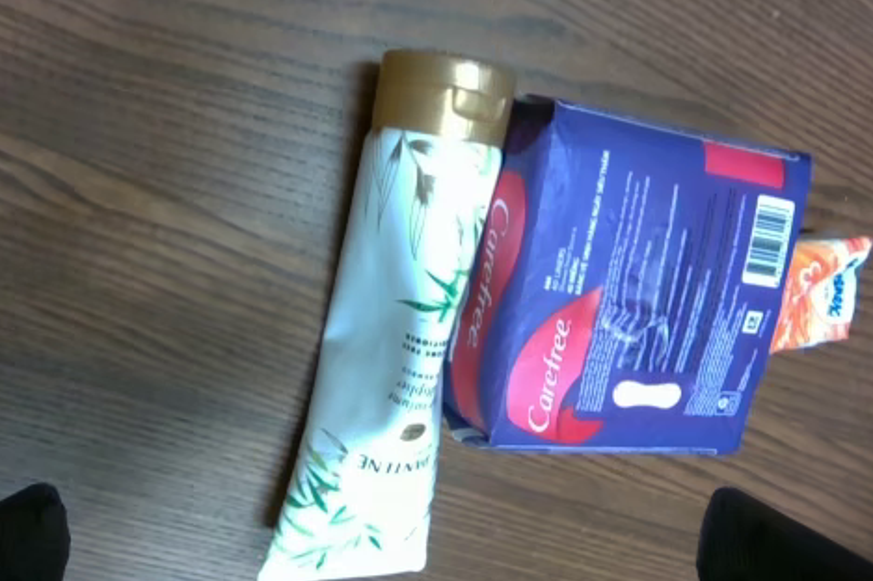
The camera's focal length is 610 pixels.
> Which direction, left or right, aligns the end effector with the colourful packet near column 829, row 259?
From what I can see, right.
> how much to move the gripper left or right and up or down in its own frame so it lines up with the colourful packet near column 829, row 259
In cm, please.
You'd move 20.1 centimeters to the right and 2.5 centimeters down.
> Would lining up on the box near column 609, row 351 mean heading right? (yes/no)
Yes.
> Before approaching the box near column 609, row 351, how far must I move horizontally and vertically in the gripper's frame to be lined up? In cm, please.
The alignment correction needed for the box near column 609, row 351 in the tool frame is 8.3 centimeters to the right and 3.5 centimeters down.
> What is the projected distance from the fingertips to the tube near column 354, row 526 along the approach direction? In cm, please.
Something like 10.3 centimeters.
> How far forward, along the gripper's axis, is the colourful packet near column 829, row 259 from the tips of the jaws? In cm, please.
17.7 centimeters in the pointing direction.
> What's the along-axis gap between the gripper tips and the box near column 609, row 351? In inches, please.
That'd be 4.5 inches.
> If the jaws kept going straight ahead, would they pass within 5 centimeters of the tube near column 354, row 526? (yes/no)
No.
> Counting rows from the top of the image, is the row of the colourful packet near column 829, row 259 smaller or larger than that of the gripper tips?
The row number is smaller for the colourful packet near column 829, row 259.
